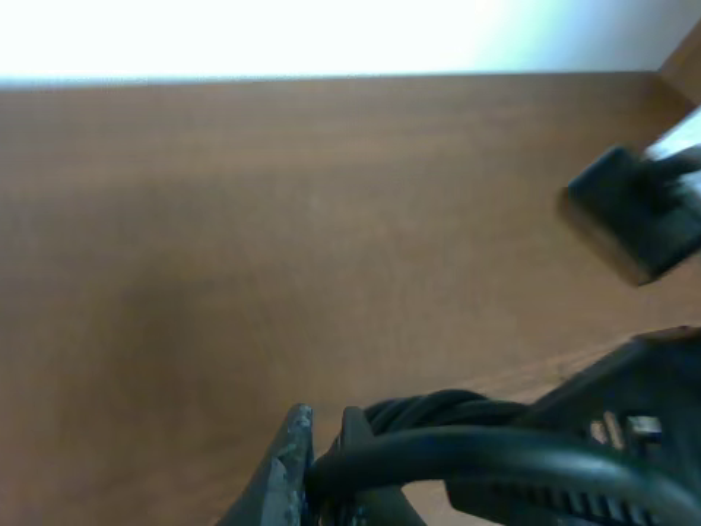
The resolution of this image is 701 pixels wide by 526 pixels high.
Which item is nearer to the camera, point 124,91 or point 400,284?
point 400,284

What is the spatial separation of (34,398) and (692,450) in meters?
0.312

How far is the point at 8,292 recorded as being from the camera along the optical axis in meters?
0.304

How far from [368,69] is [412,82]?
0.060 metres

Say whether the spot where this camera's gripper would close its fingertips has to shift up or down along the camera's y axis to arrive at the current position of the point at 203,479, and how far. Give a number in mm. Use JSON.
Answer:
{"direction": "down", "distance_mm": 90}

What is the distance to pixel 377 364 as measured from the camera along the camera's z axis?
1.120 ft

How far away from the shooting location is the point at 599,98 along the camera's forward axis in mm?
706

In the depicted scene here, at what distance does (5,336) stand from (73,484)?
10.6cm

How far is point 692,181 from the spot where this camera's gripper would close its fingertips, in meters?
0.128

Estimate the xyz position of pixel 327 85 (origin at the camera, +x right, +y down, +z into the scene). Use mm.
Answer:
(-27, -205, 547)

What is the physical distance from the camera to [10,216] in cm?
33.8

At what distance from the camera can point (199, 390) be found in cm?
29.7

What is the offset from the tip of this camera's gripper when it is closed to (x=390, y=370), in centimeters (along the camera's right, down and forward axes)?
(3.2, 4.3, 24.6)

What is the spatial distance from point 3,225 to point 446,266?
0.347 meters

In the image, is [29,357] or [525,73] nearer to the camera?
[29,357]

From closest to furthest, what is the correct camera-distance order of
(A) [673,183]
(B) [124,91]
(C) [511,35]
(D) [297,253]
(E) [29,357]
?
(A) [673,183] < (E) [29,357] < (D) [297,253] < (B) [124,91] < (C) [511,35]

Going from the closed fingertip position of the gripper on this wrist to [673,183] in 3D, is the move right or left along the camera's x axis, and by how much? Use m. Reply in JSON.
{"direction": "right", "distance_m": 0.101}

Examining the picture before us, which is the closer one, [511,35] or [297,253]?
[297,253]

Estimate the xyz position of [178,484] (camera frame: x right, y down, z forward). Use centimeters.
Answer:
(-9.7, 12.5, 26.3)

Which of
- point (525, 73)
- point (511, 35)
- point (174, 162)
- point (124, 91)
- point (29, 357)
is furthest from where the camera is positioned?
point (525, 73)

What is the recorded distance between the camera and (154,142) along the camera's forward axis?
0.421m

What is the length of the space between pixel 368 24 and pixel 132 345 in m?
0.424

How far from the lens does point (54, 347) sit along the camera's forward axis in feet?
0.953

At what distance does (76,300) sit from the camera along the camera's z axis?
313 millimetres

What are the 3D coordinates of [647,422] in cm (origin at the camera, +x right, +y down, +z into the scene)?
(8.6, 4.6, 13.8)

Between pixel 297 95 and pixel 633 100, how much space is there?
0.536m

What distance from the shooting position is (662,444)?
133 mm
